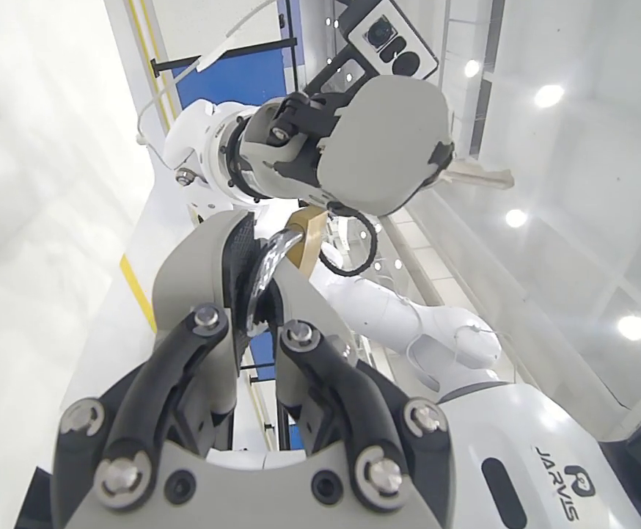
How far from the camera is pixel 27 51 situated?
0.886 ft

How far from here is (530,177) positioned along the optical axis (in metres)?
7.415

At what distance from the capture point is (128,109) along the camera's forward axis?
0.524 meters

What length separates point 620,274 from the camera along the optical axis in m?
6.253

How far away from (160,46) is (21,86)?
3029 millimetres

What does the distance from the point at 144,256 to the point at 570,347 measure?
27.771 feet

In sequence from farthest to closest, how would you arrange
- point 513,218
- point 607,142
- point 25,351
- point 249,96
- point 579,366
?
point 513,218 > point 579,366 > point 607,142 > point 249,96 > point 25,351

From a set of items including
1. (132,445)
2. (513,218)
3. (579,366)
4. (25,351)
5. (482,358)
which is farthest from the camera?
(513,218)

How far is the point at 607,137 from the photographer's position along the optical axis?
5742 mm

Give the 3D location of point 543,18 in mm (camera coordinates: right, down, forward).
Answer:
(3784, -4140, 6054)

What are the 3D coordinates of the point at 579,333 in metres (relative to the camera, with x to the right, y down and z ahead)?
(5.006, 1.336, 7.525)

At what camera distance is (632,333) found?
253.71 inches

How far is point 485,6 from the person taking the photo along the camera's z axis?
7.200 meters

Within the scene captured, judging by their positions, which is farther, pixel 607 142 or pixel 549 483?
pixel 607 142

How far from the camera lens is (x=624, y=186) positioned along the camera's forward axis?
18.847ft

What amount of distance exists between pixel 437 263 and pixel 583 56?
565.7 cm

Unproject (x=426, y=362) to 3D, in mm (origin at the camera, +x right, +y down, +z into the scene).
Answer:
(178, 166, 640)

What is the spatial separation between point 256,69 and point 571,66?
5.741 meters

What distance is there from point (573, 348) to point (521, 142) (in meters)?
4.222

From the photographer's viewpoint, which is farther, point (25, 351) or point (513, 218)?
point (513, 218)

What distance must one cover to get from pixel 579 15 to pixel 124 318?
744.2 centimetres

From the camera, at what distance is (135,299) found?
6.557ft

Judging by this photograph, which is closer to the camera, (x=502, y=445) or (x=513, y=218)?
(x=502, y=445)
